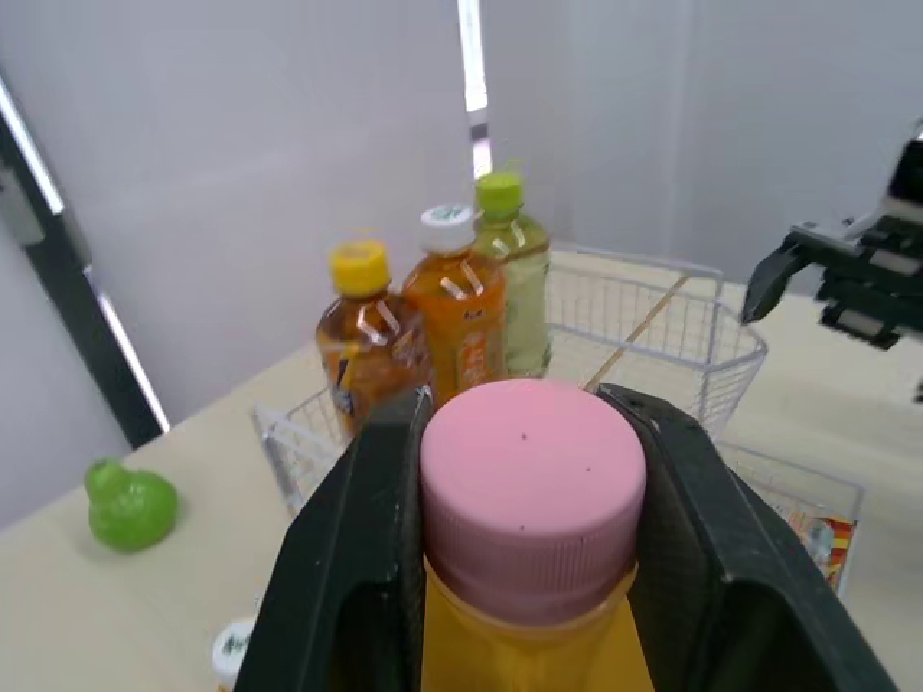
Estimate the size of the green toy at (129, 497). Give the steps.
Actual size ≈ 7.0 cm
Edges: (112, 546), (140, 470)
Size in the image = √((140 − 112)² + (546 − 470)²) = 81 px
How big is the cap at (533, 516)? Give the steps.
Actual size ≈ 3.5 cm
Edges: (533, 381), (533, 624)
Size in the image = 624 − 381 = 243 px
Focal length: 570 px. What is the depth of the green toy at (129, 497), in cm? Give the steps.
Depth = focal length × actual size / size in the image = 570 × 7.0 / 81 = 49.3 cm
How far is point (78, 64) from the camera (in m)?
0.593
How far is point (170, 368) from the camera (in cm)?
77.5
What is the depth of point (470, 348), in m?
0.347
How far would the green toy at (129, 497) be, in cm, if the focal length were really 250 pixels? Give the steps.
Depth = focal length × actual size / size in the image = 250 × 7.0 / 81 = 21.6 cm
